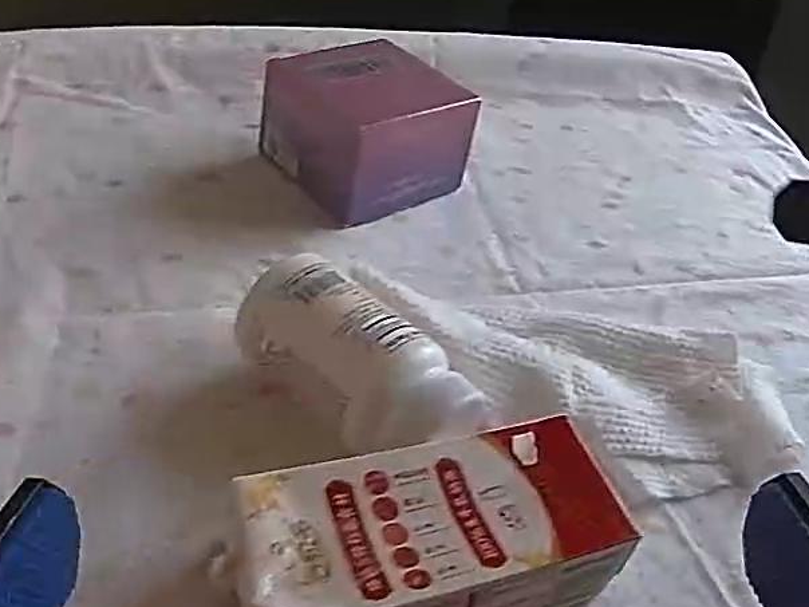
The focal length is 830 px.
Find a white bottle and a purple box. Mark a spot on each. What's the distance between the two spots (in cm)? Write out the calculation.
White bottle: pixel (350, 347), depth ≈ 26.5 cm
Purple box: pixel (370, 133), depth ≈ 36.3 cm
Difference across the image ≈ 8.5 cm
Depth difference = 36.3 - 26.5 = 9.8 cm
Straight-line distance = √(difference across the image² + depth difference²) = √(8.5² + 9.8²) = 13.0 cm
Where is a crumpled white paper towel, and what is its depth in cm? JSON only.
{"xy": [624, 401], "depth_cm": 30.6}
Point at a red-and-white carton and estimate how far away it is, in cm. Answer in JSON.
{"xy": [437, 562], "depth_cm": 21.7}
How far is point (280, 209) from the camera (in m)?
0.39
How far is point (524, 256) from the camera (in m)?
0.40
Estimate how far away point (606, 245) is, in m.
0.41
